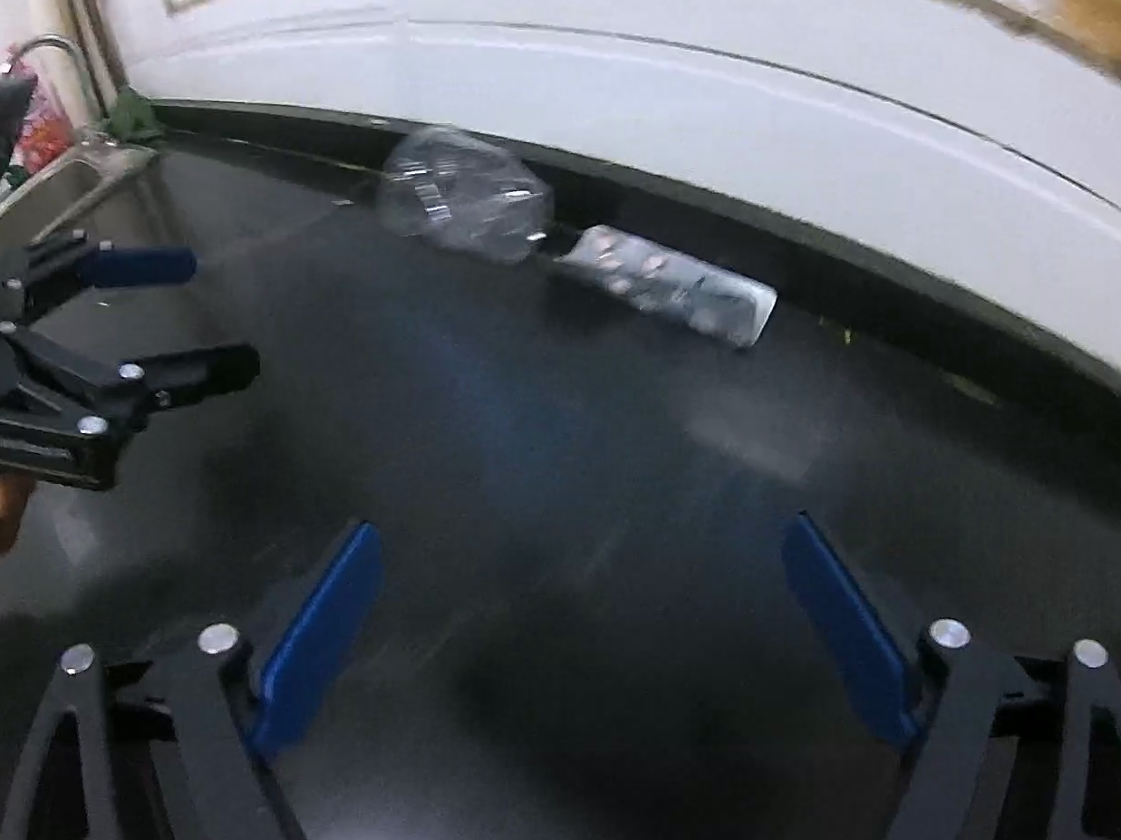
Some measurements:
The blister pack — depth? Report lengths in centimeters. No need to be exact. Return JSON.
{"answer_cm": 24}
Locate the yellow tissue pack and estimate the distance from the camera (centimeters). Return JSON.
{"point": null, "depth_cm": null}
